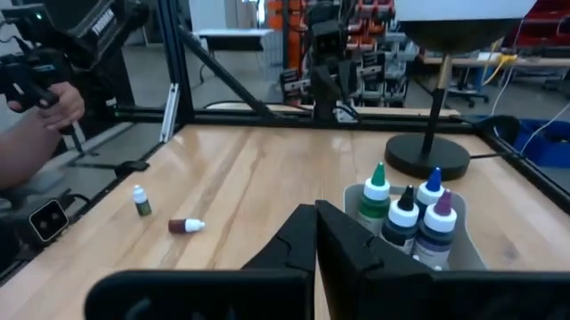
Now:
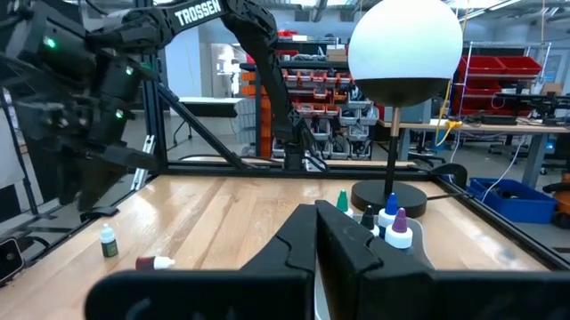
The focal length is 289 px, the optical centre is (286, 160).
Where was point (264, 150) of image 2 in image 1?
[292, 90]
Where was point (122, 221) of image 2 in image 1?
[153, 177]
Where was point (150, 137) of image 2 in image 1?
[175, 85]
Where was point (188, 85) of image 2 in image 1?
[211, 13]
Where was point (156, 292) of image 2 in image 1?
on the gripper
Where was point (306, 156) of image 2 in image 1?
[338, 105]
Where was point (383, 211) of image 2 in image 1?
[424, 185]
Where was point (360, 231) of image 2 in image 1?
on the gripper
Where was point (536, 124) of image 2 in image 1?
out of view
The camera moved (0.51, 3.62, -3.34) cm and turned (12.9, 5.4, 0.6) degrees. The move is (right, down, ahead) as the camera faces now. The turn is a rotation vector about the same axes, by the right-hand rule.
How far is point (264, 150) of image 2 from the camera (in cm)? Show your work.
Same point in image 1: (292, 90)
Lens distortion: small
Without the rotation = (292, 90) rotated by (-12.9, -5.4, -0.6) degrees = (264, 156)
Shift in y = 156 - 150 = 6 px, too small to triangulate
Estimated depth ≈ 260.4 cm
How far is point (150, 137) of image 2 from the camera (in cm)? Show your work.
Same point in image 1: (175, 85)
Lens distortion: small
Without the rotation = (175, 85) rotated by (-12.9, -5.4, -0.6) degrees = (146, 151)
Shift in y = 151 - 137 = 14 px
Pixels from centre = 151 - 160 = -9 px
Depth = (focal length * move down - pixels from centre * move ahead) / shift = (289 * 3.62 - (-9) * (-3.34)) / 14 = (1046.18 - 30.06) / 14 = 1016.12 / 14 = 72.6 cm
